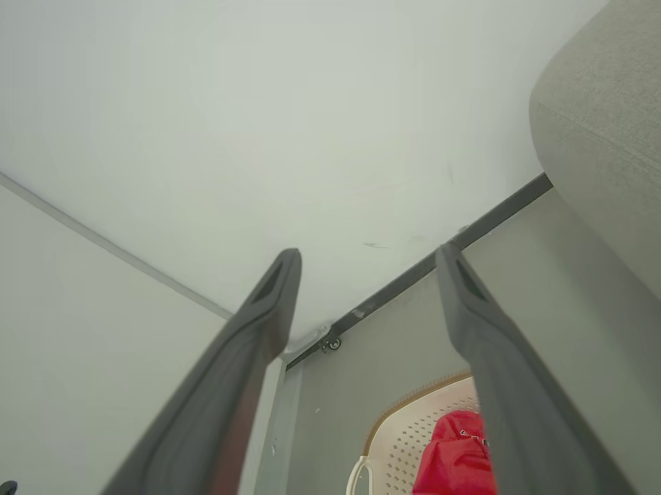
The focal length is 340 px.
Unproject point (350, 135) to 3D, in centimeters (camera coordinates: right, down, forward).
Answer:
(4.4, -24.1, 73.6)

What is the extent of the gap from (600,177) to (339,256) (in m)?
0.685

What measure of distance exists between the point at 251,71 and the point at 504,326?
728 mm

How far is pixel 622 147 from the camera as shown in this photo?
0.259 meters

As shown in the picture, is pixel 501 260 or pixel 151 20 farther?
pixel 501 260

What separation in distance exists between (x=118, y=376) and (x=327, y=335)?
0.543 meters

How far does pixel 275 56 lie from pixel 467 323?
2.310 feet

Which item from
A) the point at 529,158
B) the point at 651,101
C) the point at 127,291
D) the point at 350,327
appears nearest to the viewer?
the point at 651,101

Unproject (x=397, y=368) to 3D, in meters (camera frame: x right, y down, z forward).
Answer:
(0.162, 0.292, 0.819)

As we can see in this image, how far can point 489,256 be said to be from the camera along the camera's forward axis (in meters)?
0.794

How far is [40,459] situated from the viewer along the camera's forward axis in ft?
2.047

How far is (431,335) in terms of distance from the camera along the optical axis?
796 mm

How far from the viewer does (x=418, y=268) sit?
93.4cm

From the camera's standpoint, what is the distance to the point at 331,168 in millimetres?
786

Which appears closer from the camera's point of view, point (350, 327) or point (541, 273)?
point (541, 273)

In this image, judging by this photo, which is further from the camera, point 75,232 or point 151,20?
point 75,232

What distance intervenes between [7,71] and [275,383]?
982mm

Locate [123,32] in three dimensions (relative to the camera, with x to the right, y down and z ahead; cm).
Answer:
(-39.1, -40.8, 65.8)

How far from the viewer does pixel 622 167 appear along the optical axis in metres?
0.260

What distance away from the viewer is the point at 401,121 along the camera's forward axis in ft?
2.325

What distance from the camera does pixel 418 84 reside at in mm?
661

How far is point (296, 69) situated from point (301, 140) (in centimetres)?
14.1

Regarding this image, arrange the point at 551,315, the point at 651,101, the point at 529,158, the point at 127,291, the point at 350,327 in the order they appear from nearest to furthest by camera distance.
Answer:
the point at 651,101, the point at 551,315, the point at 529,158, the point at 127,291, the point at 350,327
